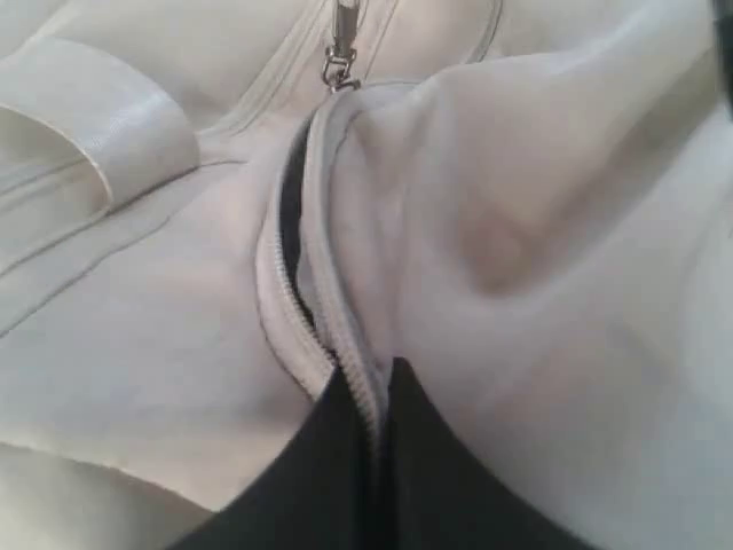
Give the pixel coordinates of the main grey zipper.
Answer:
(286, 287)

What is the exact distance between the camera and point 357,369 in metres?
0.107

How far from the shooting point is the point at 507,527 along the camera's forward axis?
63 millimetres

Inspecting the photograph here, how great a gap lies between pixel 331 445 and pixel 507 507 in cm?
2.7

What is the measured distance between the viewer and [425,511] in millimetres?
66

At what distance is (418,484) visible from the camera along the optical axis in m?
0.073

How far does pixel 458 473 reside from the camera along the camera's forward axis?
75 millimetres

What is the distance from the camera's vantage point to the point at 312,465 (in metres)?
0.077

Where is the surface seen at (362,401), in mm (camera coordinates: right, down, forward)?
(0, 26, 97)

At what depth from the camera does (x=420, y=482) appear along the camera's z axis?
0.073m

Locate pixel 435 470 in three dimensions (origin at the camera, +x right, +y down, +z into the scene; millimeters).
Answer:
(9, 30, 76)

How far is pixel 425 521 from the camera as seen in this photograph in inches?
2.52
